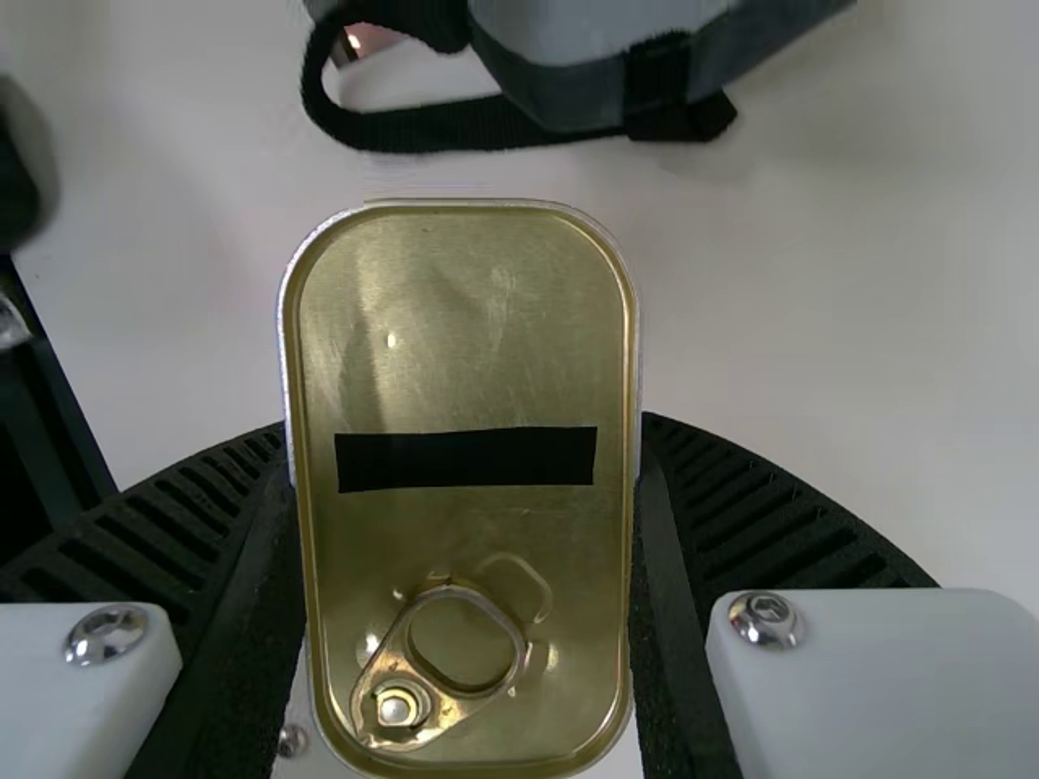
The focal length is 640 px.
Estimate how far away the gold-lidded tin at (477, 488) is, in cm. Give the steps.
Real size ≈ 5.2 cm
Endpoints: (298, 491), (632, 486)
Apparent size = √((632 − 298)² + (491 − 486)²) = 334 px
Distance = focal length × real size ÷ apparent size = 640 × 5.2 ÷ 334 = 10.0 cm
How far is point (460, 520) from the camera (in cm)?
10.1
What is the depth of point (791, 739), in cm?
5.3
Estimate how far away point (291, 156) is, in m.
0.27
